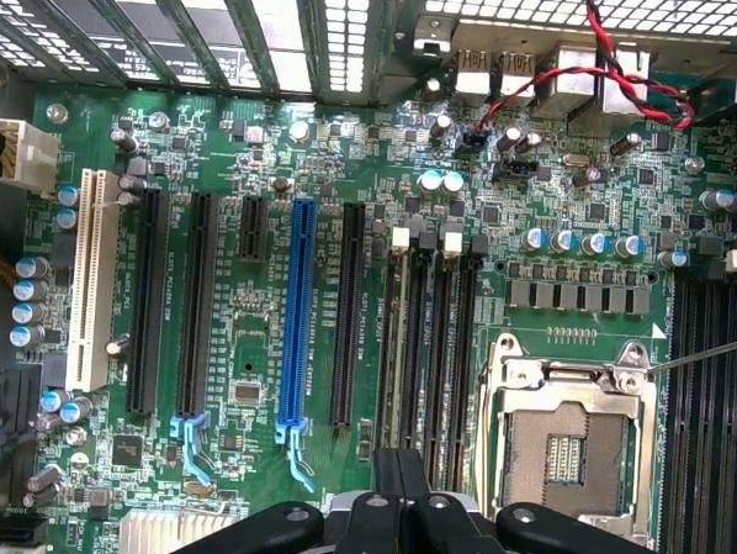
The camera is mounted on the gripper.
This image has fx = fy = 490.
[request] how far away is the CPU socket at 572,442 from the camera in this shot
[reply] It's 21 centimetres away.
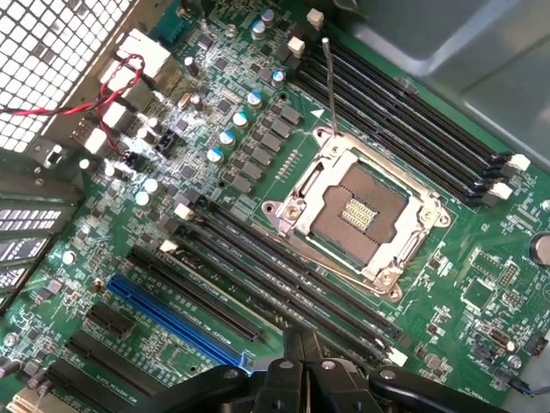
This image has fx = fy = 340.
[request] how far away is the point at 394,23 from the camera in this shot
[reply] It's 19 centimetres away.
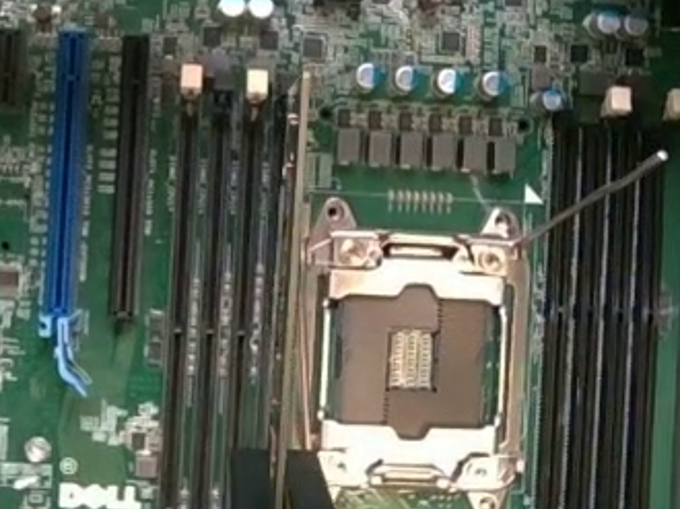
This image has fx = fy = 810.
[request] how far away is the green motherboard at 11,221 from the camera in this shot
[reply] It's 25 centimetres away.
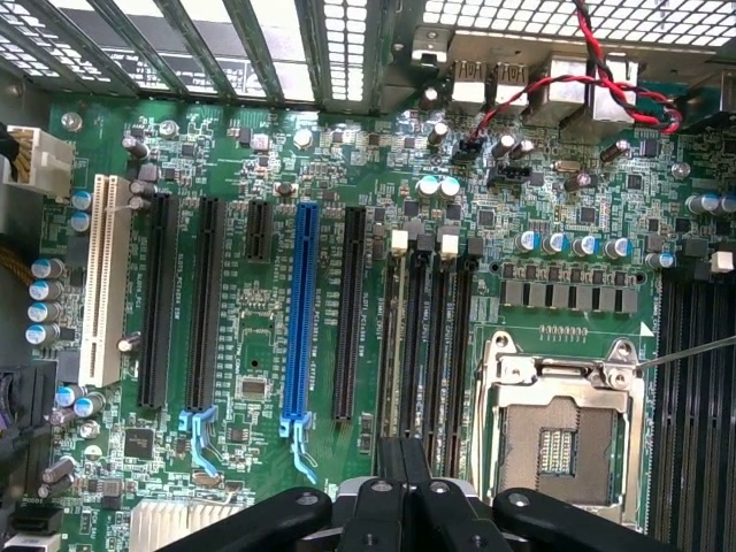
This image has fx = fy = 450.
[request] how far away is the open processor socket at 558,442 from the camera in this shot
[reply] It's 20 centimetres away.
